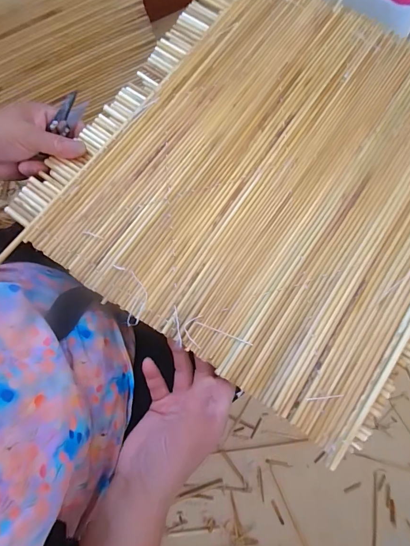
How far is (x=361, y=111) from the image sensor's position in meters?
0.356

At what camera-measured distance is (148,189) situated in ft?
1.101

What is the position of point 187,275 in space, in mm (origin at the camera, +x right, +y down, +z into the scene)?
(-16, 0, 320)

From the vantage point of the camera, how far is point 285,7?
15.08 inches

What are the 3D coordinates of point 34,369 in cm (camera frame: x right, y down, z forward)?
(-13.1, 7.2, 26.9)

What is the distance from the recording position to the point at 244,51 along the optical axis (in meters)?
0.369

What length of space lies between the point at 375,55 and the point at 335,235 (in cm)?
23.3

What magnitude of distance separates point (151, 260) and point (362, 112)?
11.12 inches

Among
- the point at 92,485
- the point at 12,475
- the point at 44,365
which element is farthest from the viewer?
the point at 92,485

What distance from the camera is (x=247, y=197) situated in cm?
33.8

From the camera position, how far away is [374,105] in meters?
0.357

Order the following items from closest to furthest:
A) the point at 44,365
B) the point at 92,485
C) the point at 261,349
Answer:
the point at 44,365, the point at 261,349, the point at 92,485

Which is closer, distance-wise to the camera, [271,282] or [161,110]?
[271,282]

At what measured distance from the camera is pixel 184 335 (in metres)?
0.305

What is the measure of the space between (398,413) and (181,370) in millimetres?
597

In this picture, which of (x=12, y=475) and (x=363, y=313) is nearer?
(x=12, y=475)

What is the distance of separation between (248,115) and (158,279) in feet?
0.677

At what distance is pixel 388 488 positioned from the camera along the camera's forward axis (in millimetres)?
686

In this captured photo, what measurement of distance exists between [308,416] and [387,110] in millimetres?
329

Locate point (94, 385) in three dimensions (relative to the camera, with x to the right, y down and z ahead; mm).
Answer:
(-105, 105, 334)

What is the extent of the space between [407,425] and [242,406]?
0.341m

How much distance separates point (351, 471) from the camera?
68.8 centimetres
